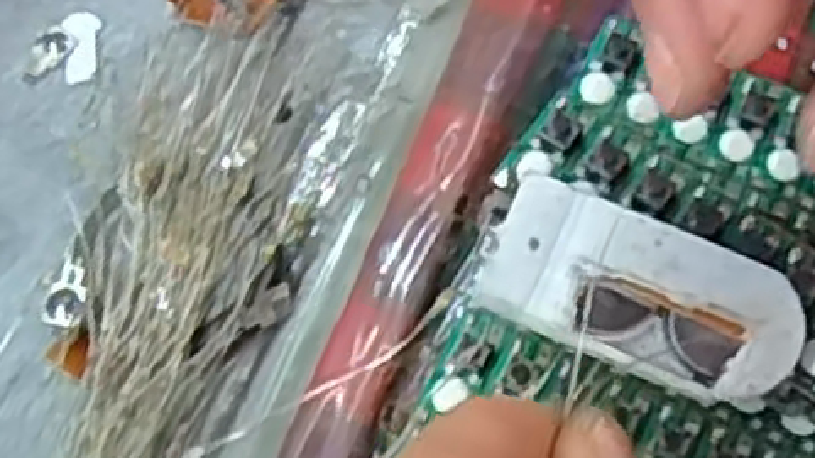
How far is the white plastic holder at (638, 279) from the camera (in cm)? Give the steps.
Opposite edges: (492, 232), (798, 361)
Actual span: about 5.4 cm
Span in pixels = sqrt((798 - 492)^2 + (361 - 232)^2) = 332 px
Focal length: about 1200 px
Depth = focal length * actual span / span in pixels = 1200 * 5.4 / 332 = 19.5 cm
